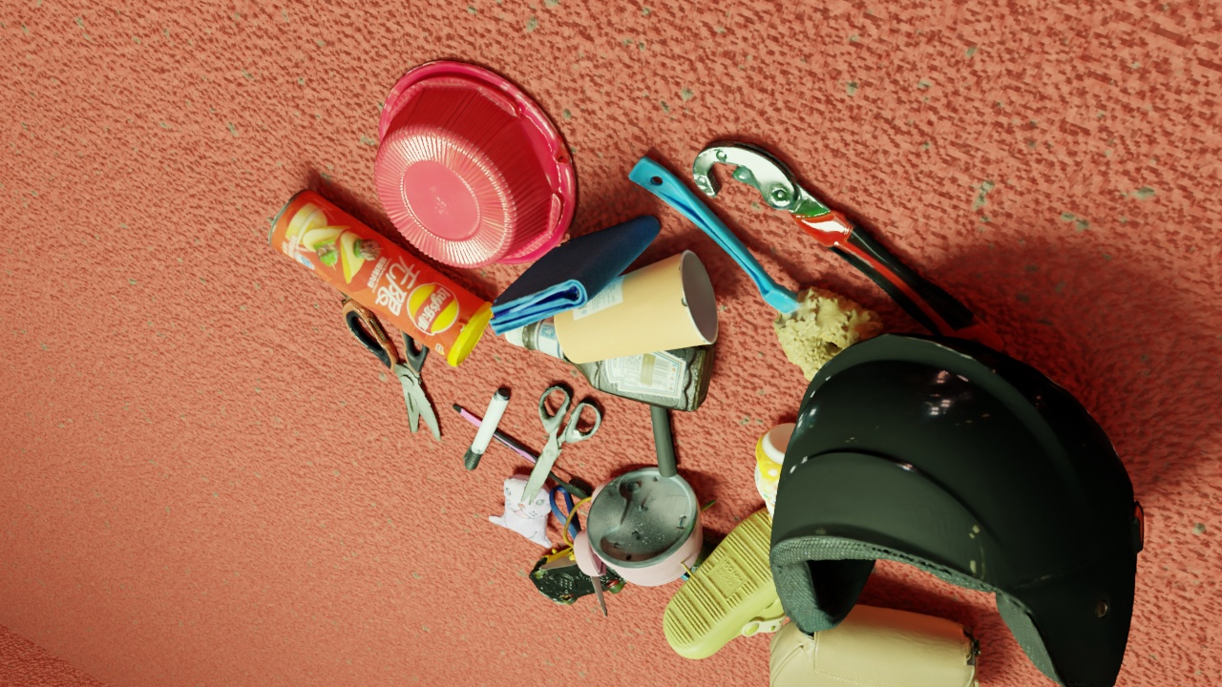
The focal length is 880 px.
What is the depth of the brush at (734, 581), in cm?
94.0
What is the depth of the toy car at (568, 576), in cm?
106.4
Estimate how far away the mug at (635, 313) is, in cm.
72.9
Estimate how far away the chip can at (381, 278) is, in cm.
84.9
